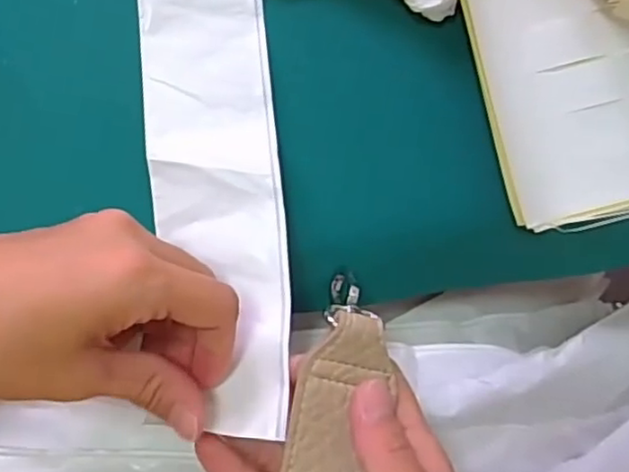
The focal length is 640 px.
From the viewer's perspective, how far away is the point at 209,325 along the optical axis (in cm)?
24.3

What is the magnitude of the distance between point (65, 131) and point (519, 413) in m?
0.248

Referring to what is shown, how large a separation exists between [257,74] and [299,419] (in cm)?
15.0

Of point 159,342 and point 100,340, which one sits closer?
point 100,340

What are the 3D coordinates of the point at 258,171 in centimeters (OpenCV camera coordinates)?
(-2.6, -3.0, 28.6)

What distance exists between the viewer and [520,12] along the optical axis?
312 mm

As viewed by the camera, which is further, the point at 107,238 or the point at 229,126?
the point at 229,126

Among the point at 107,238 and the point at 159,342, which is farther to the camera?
the point at 159,342

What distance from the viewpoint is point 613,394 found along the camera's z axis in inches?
13.67

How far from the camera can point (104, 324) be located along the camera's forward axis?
220 mm

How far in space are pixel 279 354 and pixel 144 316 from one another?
6.5 centimetres

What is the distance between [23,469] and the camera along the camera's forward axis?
0.973 ft

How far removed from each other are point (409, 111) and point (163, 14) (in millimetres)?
127

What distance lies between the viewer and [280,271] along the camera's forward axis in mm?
279

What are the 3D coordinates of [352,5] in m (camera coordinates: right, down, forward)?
(0.018, -0.113, 0.305)

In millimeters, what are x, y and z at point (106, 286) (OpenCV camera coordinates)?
(-70, 16, 214)

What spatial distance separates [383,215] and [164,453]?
144 mm

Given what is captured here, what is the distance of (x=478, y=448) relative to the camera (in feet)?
1.047

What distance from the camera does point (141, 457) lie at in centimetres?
29.5

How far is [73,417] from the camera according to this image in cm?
30.4

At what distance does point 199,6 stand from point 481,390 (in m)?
0.222
